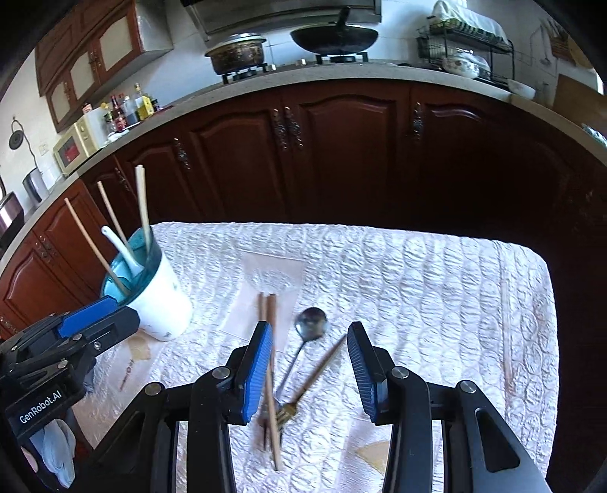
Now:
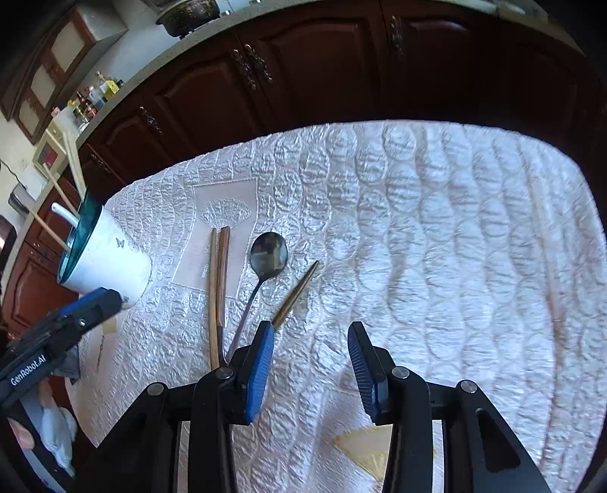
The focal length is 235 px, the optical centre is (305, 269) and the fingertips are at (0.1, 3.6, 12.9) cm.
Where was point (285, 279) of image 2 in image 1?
[324, 343]
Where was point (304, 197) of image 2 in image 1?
[341, 284]
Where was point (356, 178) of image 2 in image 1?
[380, 275]
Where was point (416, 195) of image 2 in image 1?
[419, 293]
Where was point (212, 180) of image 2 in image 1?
[264, 251]
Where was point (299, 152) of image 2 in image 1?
[341, 248]
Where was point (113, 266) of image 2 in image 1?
[165, 307]
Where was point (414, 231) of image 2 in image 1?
[415, 318]
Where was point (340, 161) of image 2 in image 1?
[371, 261]
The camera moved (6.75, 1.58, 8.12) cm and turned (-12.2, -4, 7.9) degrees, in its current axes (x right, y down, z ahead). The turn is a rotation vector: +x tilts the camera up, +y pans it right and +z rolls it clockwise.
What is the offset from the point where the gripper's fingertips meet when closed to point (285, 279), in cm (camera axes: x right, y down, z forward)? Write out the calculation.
Same point in image 1: (324, 343)
Lens distortion: small
Corrected for the turn = (324, 343) rotated by (12.2, 4, -7.9) degrees = (346, 287)
Disparity in x = 346 - 285 = 61 px
Pixels from centre = 346 - 305 = 41 px
Depth = (focal length × move right - pixels from centre × move ahead) / disparity = (235 × 6.75 - 41 × 8.12) / 61 = (1586.25 - 332.92) / 61 = 1253.33 / 61 = 20.5 cm
Right of the camera = (x - centre x) × depth / focal length = (285 - 305) × 20.5 / 235 = -1.7 cm
Down from the camera = (y - centre y) × depth / focal length = (279 - 269) × 20.5 / 235 = 0.9 cm
Offset = (right, down, depth) - fingertips = (-1.7, 0.9, 20.5) - (0.1, 3.6, 12.9) = (-1.8, -2.7, 7.6) cm
If I closed now, would that point be between the fingertips? no
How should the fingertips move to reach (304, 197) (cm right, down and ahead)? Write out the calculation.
Same point in image 1: (341, 284)
Lens distortion: small
Corrected for the turn = (341, 284) rotated by (12.2, 4, -7.9) degrees = (357, 227)
Disparity in x = 357 - 304 = 53 px
Pixels from centre = 357 - 305 = 52 px
Depth = (focal length × move right - pixels from centre × move ahead) / disparity = (235 × 6.75 - 52 × 8.12) / 53 = (1586.25 - 422.24) / 53 = 1164.01 / 53 = 22.0 cm
Right of the camera ≈ -0.1 cm
Down from the camera ≈ -7.0 cm
Offset = (right, down, depth) - fingertips = (-0.1, -7.0, 22.0) - (0.1, 3.6, 12.9) = (-0.2, -10.6, 9.1) cm
If I closed now, would that point be between the fingertips? no
